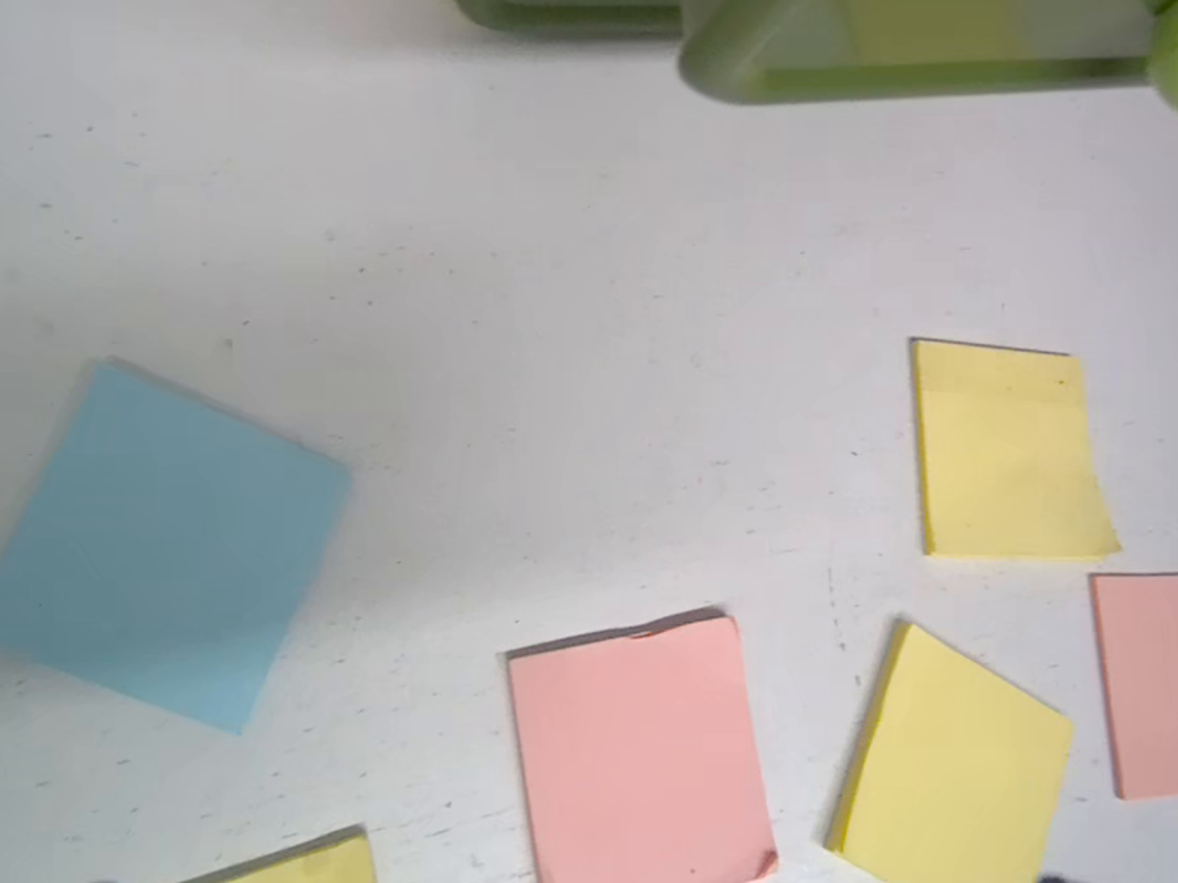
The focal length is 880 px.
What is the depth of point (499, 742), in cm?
26.8
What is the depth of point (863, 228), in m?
0.34
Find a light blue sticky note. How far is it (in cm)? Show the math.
Pixel: (161, 560)
Opposite edges: (33, 496), (294, 612)
Apparent span = sqrt((294 - 33)^2 + (612 - 496)^2) = 286 px
Real span: about 7.6 cm
Depth = focal length * real span / apparent span = 880 * 7.6 / 286 = 23.4 cm
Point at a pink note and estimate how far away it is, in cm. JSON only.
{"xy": [1156, 663], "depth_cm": 34.2}
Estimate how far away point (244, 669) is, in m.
0.25
